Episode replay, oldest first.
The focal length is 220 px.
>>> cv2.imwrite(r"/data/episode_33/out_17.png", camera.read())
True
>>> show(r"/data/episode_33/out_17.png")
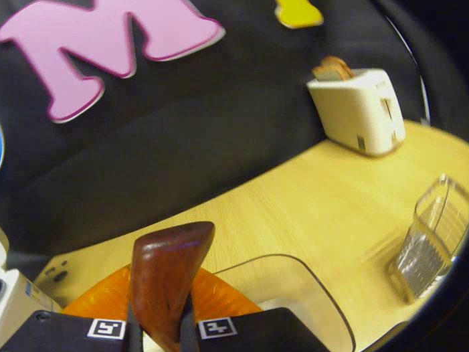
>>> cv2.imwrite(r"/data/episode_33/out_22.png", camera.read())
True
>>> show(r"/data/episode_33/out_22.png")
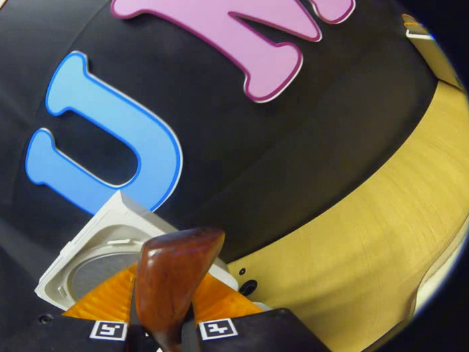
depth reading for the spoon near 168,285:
0.069 metres
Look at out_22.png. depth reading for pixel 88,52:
0.218 metres
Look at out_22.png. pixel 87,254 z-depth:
0.160 metres
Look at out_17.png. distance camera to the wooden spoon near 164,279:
0.069 metres
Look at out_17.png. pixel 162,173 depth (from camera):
0.438 metres
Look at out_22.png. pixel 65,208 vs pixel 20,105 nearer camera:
pixel 20,105
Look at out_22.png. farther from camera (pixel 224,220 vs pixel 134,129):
pixel 224,220
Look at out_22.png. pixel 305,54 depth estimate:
0.279 metres
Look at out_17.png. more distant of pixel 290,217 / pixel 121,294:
pixel 290,217
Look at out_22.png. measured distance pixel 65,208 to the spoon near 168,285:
0.419 metres
